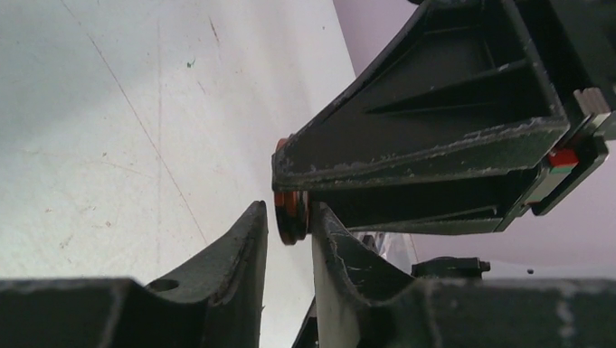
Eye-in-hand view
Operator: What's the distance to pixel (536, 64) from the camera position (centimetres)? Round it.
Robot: 11cm
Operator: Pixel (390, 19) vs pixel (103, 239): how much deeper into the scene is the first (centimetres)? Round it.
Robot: 40cm
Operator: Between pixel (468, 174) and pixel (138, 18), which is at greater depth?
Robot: Pixel (138, 18)
